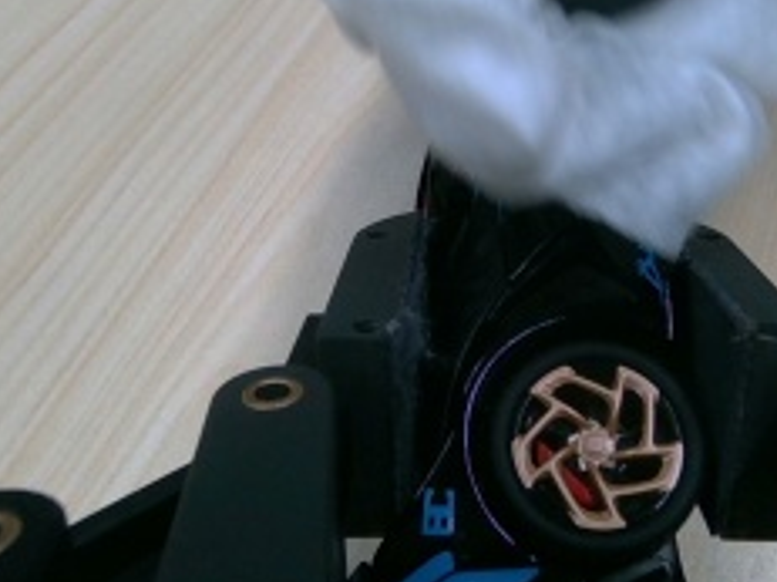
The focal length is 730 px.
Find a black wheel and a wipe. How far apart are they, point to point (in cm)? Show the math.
Black wheel: at (586, 445), depth ≈ 7.1 cm
Wipe: at (586, 112), depth ≈ 8.1 cm
Difference across the image ≈ 3.4 cm
Depth difference = 8.1 - 7.1 = 1.0 cm
Straight-line distance = √(difference across the image² + depth difference²) = √(3.4² + 1.0²) = 3.5 cm
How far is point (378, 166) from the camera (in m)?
0.177
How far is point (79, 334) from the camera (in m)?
0.163
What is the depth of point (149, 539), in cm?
6.5
